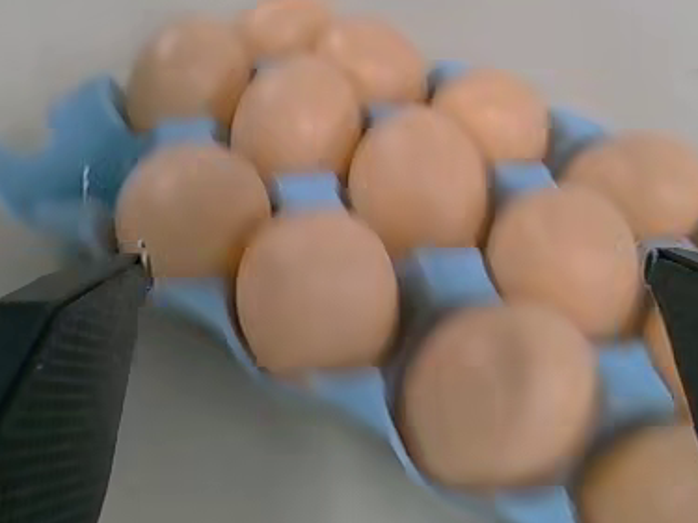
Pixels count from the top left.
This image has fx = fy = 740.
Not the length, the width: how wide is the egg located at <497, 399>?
0.045 m
